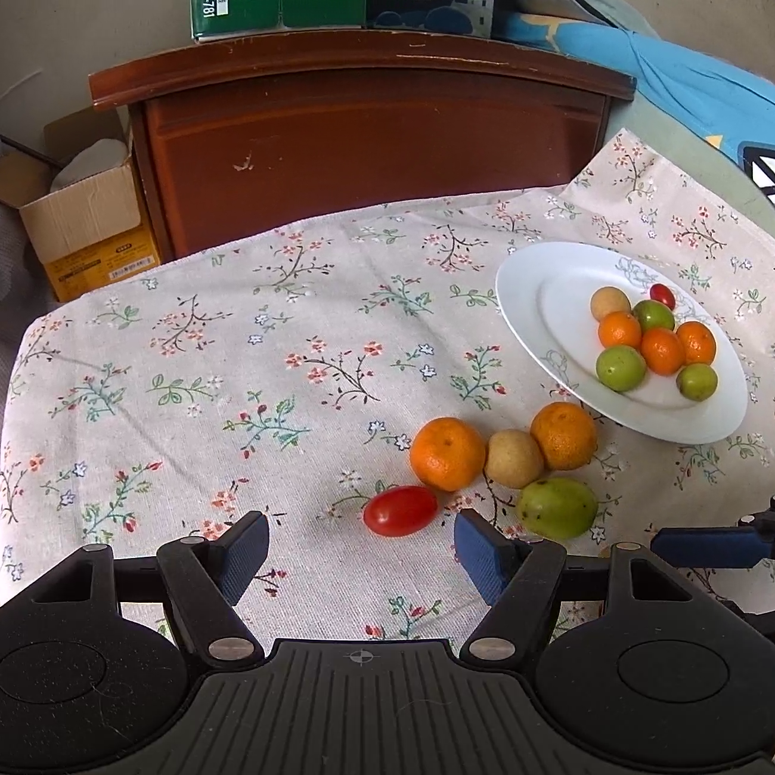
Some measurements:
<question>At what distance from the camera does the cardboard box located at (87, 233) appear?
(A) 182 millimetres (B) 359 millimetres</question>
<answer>B</answer>
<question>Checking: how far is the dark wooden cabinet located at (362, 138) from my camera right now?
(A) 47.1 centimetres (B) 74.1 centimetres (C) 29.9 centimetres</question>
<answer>C</answer>
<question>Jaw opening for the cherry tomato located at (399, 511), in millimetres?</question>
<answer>20 millimetres</answer>
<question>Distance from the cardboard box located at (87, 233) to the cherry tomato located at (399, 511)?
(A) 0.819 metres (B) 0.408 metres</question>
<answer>B</answer>
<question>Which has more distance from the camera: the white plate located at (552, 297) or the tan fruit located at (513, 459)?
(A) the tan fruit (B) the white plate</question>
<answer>B</answer>
